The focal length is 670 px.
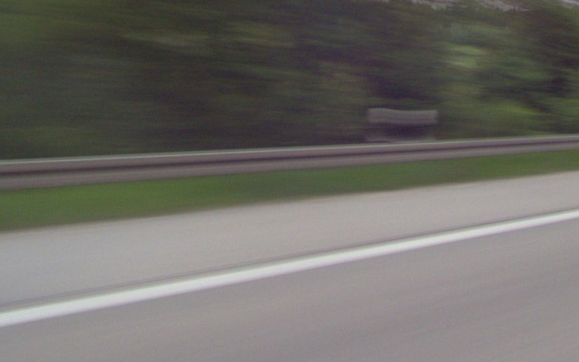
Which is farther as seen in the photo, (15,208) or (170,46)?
(170,46)

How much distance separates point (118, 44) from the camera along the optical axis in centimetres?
1374

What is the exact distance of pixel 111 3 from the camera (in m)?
13.4

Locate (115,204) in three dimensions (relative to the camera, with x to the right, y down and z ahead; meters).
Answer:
(-2.18, 0.27, 8.84)

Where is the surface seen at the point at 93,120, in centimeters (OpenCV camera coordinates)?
(-413, -126, 1476)

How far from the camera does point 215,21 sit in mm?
15587

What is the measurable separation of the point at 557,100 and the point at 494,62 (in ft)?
8.86

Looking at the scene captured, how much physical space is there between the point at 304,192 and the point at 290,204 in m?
0.83

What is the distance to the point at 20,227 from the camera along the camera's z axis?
26.3 ft

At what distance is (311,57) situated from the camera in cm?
1763

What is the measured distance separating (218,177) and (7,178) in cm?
309

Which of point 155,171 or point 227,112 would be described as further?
point 227,112

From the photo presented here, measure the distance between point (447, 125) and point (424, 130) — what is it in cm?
67

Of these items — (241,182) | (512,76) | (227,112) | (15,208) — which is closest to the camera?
(15,208)

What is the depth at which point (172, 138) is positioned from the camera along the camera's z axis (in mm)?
14998

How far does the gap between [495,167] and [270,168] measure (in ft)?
18.5

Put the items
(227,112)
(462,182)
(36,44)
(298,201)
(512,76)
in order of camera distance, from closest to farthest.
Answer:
(298,201), (462,182), (36,44), (227,112), (512,76)

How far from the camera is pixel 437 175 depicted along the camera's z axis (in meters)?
12.1

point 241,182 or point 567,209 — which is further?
point 241,182

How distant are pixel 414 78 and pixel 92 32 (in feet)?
27.7

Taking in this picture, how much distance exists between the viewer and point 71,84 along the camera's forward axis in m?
13.1

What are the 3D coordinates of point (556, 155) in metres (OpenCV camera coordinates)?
(6.42, -0.56, 15.57)

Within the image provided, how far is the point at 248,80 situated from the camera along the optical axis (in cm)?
1540
